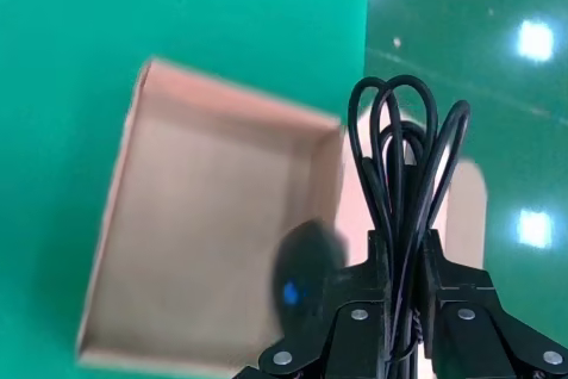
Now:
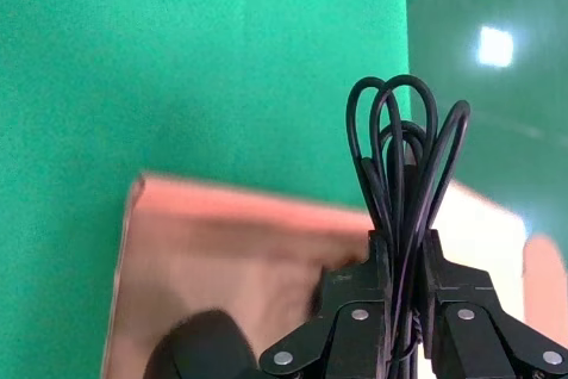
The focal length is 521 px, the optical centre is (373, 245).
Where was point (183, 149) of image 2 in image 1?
[195, 45]
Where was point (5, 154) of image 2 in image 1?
[72, 35]
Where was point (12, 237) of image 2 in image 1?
[75, 90]
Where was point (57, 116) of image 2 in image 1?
[108, 13]
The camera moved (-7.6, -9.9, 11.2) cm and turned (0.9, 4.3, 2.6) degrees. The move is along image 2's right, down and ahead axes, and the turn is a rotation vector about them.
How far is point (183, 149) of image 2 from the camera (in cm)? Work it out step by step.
In image 1: (195, 45)
Lens distortion: small
Corrected for the turn = (195, 45) rotated by (-0.9, -4.3, -2.6) degrees = (142, 58)
Shift in y = 58 − 149 = -91 px
Pixels from centre = 58 − 245 = -187 px
Depth = (focal length × move down − pixels from centre × move ahead) / shift = (521 × (-9.9) − (-187) × 11.2) / (-91) = (-5157.9 − (-2094.4)) / (-91) = -3063.5 / (-91) = 33.7 cm
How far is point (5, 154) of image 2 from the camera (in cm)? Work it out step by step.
In image 1: (72, 35)
Lens distortion: small
Corrected for the turn = (72, 35) rotated by (-0.9, -4.3, -2.6) degrees = (10, 50)
Shift in y = 50 − 154 = -104 px
Pixels from centre = 50 − 245 = -195 px
Depth = (focal length × move down − pixels from centre × move ahead) / shift = (521 × (-9.9) − (-195) × 11.2) / (-104) = (-5157.9 − (-2184)) / (-104) = -2973.9 / (-104) = 28.6 cm
